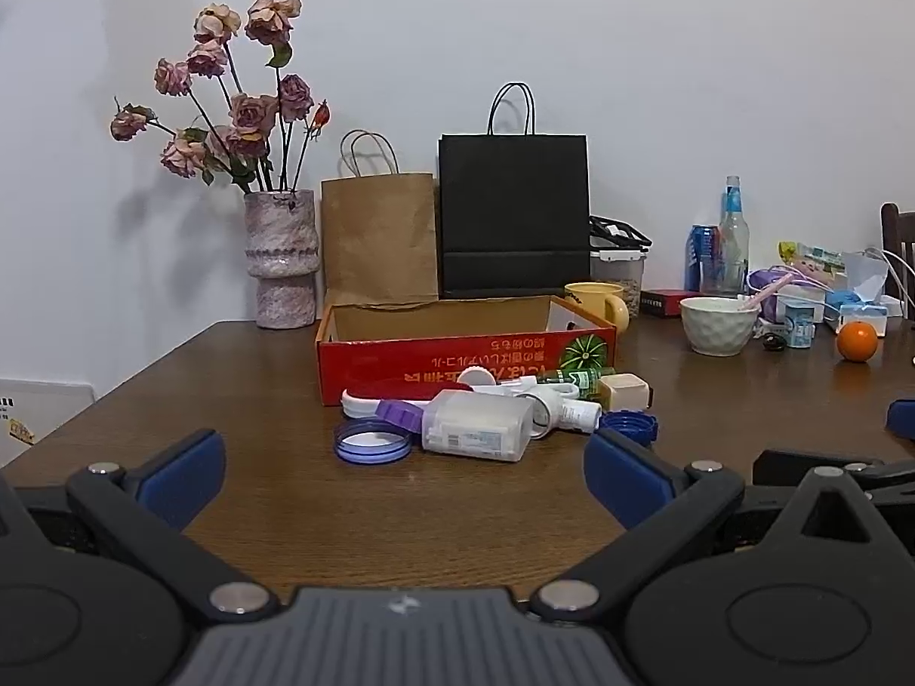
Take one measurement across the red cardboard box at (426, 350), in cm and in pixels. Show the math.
Real span ≈ 33.0 cm
Edge pixels: (317, 355), (614, 342)
Span in pixels = √((614 - 317)² + (355 - 342)²) = 297 px
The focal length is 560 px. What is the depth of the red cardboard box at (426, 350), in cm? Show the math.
Distance from the camera = focal length · real span / span in pixels = 560 · 33.0 / 297 = 62.2 cm
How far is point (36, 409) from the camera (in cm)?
114.1
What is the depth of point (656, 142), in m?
1.013
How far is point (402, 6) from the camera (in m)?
0.989
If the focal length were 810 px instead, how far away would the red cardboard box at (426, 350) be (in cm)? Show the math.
Distance from the camera = focal length · real span / span in pixels = 810 · 33.0 / 297 = 90.0 cm
